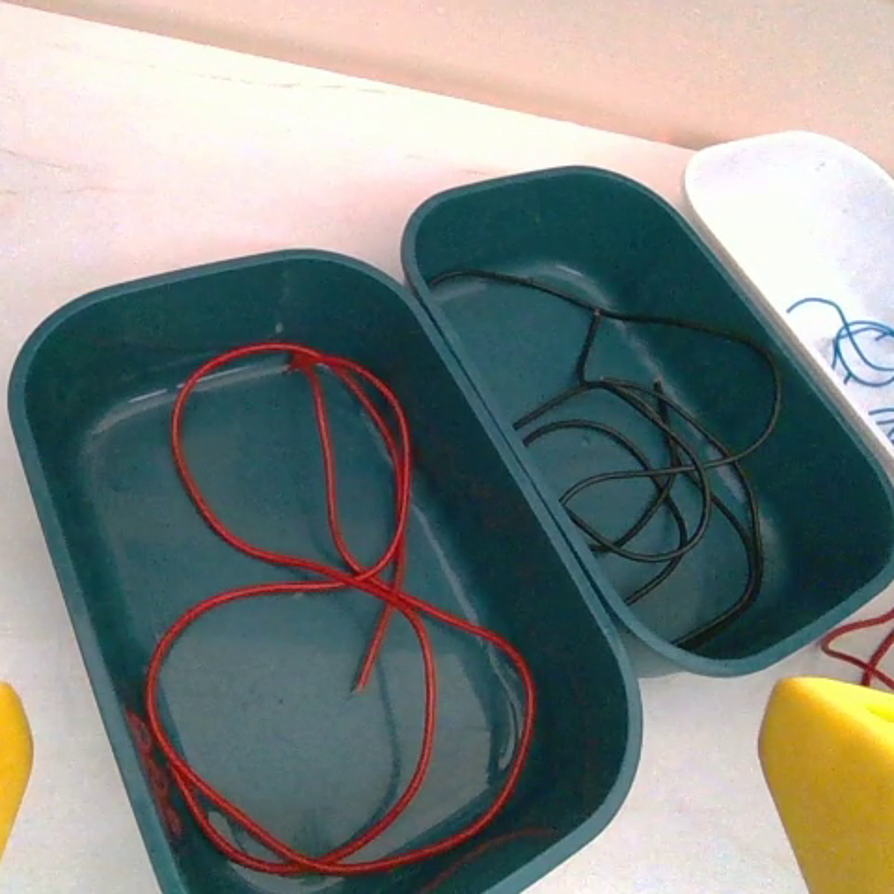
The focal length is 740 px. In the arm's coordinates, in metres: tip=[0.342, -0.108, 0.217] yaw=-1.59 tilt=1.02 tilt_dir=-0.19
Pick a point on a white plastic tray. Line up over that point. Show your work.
White plastic tray: at (714, 177)
Spot straight below the gripper: (254, 825)
Gap right in the image: about 0.239 m
Gap up in the image: about 0.341 m
Image right, in the arm's axes = (cos(yaw), sin(yaw)) = (cos(-1.59), sin(-1.59)) = (-0.019, -1.000)
Image up, in the arm's axes = (-sin(yaw), cos(yaw)) = (1.000, -0.019)
Move = gap right * image right + gap up * image up = 0.239 * (-0.019, -1.000) + 0.341 * (1.000, -0.019) = (0.336, -0.245) m
Target = tip + move = (0.342, -0.108) + (0.336, -0.245) = (0.678, -0.353) m
Length of the move = sqrt(0.336^2 + (-0.245)^2) = 0.416 m
Already lined up (within 0.02 m)? 0.416 >= 0.02, so no
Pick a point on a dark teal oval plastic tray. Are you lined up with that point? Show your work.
Dark teal oval plastic tray: at (45, 373)
Spot straight below the gripper: (254, 825)
Gap right in the image: about -0.093 m
Gap up in the image: about 0.143 m
Image right, in the arm's axes = (cos(yaw), sin(yaw)) = (cos(-1.59), sin(-1.59)) = (-0.019, -1.000)
Image up, in the arm's axes = (-sin(yaw), cos(yaw)) = (1.000, -0.019)
Move = gap right * image right + gap up * image up = -0.093 * (-0.019, -1.000) + 0.143 * (1.000, -0.019) = (0.145, 0.090) m
Target = tip + move = (0.342, -0.108) + (0.145, 0.090) = (0.487, -0.018) m
Length of the move = sqrt(0.145^2 + 0.090^2) = 0.171 m
Lined up (within 0.02 m)? 0.171 >= 0.02, so no
